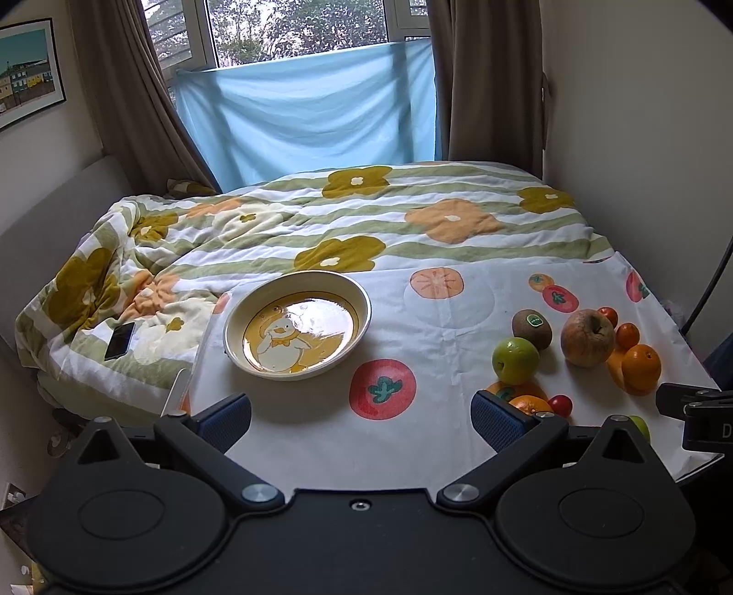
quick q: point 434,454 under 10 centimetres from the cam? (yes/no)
no
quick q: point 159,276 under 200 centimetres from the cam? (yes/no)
yes
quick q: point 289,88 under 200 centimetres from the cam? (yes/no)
yes
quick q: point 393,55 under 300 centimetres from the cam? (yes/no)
yes
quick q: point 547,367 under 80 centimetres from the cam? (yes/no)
yes
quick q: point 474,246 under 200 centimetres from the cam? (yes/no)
yes
